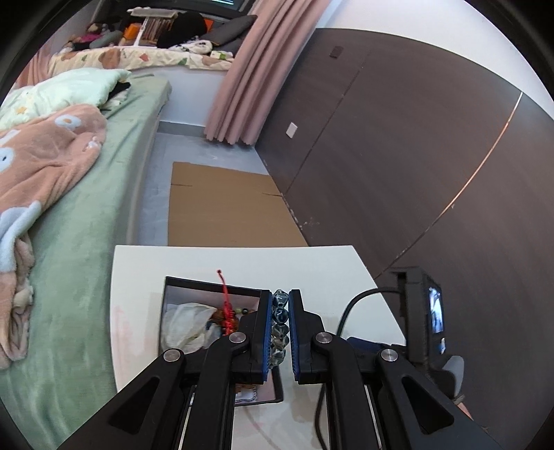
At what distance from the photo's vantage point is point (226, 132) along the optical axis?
1.379 m

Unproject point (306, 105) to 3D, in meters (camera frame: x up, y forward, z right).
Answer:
(0.812, 1.088, 0.165)

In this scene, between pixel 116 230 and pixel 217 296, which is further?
pixel 116 230

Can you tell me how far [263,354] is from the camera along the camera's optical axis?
0.239 feet

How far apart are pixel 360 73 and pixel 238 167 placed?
95.0 cm

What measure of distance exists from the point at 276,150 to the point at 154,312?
1367 millimetres

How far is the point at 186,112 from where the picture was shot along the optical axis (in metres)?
1.235

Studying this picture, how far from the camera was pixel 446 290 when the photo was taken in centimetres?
50.6

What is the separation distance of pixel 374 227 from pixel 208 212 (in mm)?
723

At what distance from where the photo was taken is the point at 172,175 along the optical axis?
3.327ft

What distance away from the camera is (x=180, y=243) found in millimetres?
776

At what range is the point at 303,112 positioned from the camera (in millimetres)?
1116

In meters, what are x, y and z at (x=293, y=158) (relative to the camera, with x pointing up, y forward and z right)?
(0.487, 1.196, 0.087)

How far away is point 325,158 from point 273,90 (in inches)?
28.68

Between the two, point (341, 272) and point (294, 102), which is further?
point (294, 102)

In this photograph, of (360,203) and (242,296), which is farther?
(360,203)

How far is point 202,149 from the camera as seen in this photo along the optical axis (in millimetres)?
1315
